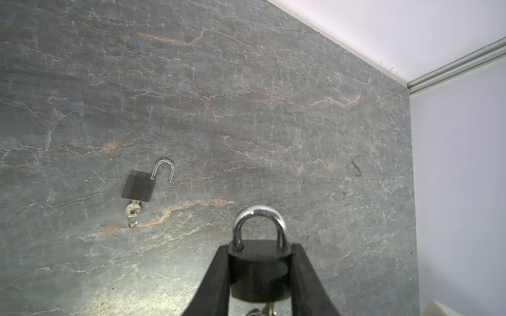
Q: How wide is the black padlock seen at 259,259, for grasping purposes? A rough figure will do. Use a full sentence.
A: The black padlock seen at 259,259 is roughly 30 mm across.
